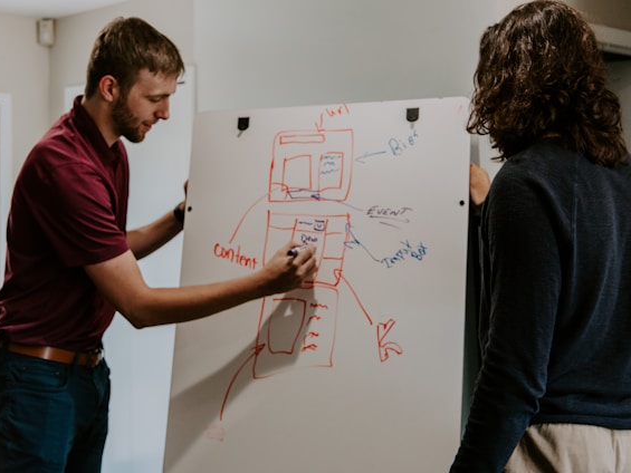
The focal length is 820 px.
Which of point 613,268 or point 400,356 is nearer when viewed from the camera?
point 613,268

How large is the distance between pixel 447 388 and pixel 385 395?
0.45 feet

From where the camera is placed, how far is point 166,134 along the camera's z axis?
3.24 meters

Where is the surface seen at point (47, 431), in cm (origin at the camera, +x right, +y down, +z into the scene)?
(-59, 43, 179)

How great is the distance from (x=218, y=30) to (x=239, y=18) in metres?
0.09

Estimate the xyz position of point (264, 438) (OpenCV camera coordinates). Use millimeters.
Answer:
(-118, 464, 1876)

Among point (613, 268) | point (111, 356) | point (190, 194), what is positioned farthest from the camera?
point (111, 356)

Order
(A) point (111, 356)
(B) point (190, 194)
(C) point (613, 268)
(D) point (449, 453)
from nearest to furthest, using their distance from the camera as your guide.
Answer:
(C) point (613, 268)
(D) point (449, 453)
(B) point (190, 194)
(A) point (111, 356)

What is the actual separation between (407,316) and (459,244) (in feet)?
0.63

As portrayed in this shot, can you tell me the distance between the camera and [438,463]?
1716 millimetres

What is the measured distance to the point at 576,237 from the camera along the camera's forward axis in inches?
47.2

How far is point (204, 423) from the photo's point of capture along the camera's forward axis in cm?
194

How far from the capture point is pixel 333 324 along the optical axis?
1.84 m

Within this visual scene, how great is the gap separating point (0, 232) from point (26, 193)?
2172 millimetres

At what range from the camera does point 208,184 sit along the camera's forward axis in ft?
6.70

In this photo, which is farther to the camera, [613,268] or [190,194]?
[190,194]

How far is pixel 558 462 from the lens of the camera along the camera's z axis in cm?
124

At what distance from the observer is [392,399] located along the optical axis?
177cm

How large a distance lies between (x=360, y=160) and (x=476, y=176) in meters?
0.26

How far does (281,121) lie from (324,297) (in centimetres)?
45

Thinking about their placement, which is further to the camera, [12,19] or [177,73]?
[12,19]

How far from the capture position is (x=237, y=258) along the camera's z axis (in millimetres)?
1969

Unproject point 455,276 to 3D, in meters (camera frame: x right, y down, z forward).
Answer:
(0.30, 0.08, 1.74)
